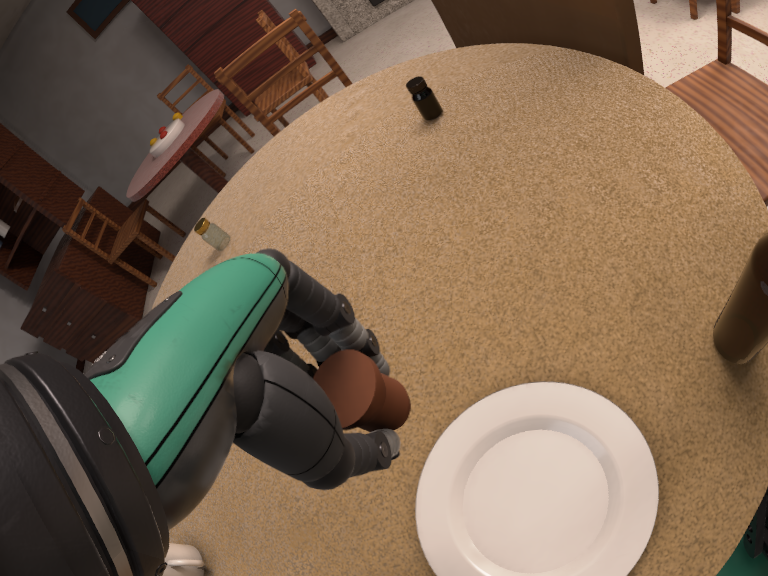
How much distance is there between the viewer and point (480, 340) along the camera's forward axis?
1.522 feet

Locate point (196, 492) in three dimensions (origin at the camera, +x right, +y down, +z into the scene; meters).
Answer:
(-0.041, 0.044, 0.069)

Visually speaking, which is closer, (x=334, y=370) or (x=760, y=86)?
(x=334, y=370)

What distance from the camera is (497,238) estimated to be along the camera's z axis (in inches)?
20.62

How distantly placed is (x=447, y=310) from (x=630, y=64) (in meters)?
0.709

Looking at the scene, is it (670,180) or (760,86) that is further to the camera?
(760,86)

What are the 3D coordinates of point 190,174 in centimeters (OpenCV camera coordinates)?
(-223.6, -131.1, 392.5)

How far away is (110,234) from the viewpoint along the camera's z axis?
9.225ft

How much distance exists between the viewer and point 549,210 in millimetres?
500

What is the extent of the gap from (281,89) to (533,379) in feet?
7.793

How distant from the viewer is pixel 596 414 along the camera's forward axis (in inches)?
13.24

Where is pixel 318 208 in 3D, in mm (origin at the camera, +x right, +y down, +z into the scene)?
(-137, -166, 783)

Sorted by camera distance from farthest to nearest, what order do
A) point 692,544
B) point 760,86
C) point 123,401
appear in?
point 760,86
point 692,544
point 123,401

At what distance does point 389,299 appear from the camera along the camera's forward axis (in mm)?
569

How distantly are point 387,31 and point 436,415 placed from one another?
12.508 ft

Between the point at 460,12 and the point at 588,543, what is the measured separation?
1.746m

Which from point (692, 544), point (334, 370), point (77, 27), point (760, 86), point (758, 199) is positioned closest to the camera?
point (334, 370)

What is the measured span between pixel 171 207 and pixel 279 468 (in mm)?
4382

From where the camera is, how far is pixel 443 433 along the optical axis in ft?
1.347

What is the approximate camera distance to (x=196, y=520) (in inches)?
21.35

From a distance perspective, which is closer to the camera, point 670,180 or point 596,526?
point 596,526

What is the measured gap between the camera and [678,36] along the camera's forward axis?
139.5 cm

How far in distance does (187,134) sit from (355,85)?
1548 mm
